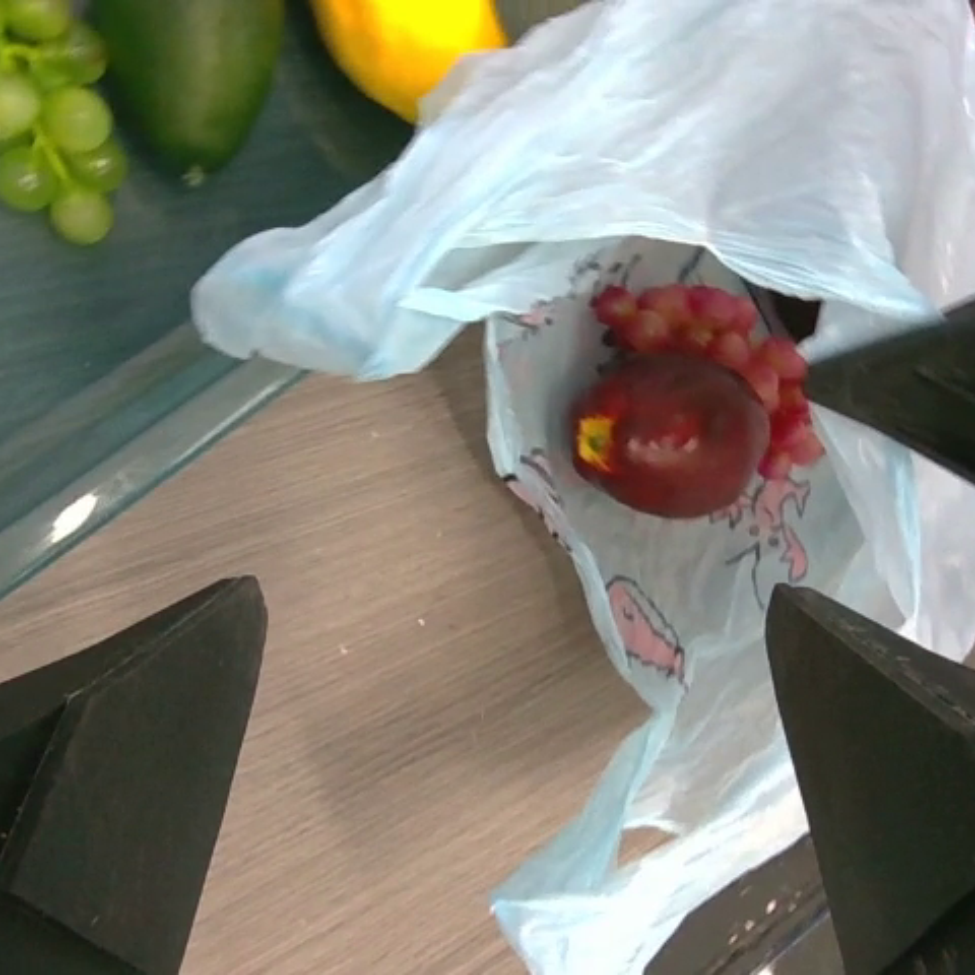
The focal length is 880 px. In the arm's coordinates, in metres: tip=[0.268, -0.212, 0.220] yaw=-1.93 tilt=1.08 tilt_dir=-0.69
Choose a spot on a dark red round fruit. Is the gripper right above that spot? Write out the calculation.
Dark red round fruit: pixel (669, 421)
Spot straight below the gripper: (228, 593)
Offset right in the picture ≈ 0.158 m
Offset up in the picture ≈ 0.070 m
Picture right, in the arm's axes = (cos(yaw), sin(yaw)) = (cos(-1.93), sin(-1.93)) = (-0.352, -0.936)
Picture up, in the arm's axes = (-sin(yaw), cos(yaw)) = (0.936, -0.352)
Move = offset right · picture right + offset up · picture up = 0.158 · (-0.352, -0.936) + 0.070 · (0.936, -0.352) = (0.010, -0.173) m
Target = tip + move = (0.268, -0.212) + (0.010, -0.173) = (0.278, -0.385) m
Length of the move = √(0.010² + (-0.173)²) = 0.173 m
Lined up (within 0.02 m)? 0.173 ≥ 0.02, so no
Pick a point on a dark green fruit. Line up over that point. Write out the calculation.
Dark green fruit: pixel (196, 49)
Spot straight below the gripper: (228, 593)
Offset right in the picture ≈ -0.031 m
Offset up in the picture ≈ 0.171 m
Picture right, in the arm's axes = (cos(yaw), sin(yaw)) = (cos(-1.93), sin(-1.93)) = (-0.352, -0.936)
Picture up, in the arm's axes = (-sin(yaw), cos(yaw)) = (0.936, -0.352)
Move = offset right · picture right + offset up · picture up = -0.031 · (-0.352, -0.936) + 0.171 · (0.936, -0.352) = (0.171, -0.031) m
Target = tip + move = (0.268, -0.212) + (0.171, -0.031) = (0.439, -0.243) m
Length of the move = √(0.171² + (-0.031)²) = 0.174 m
Already lined up (within 0.02 m)? 0.174 ≥ 0.02, so no
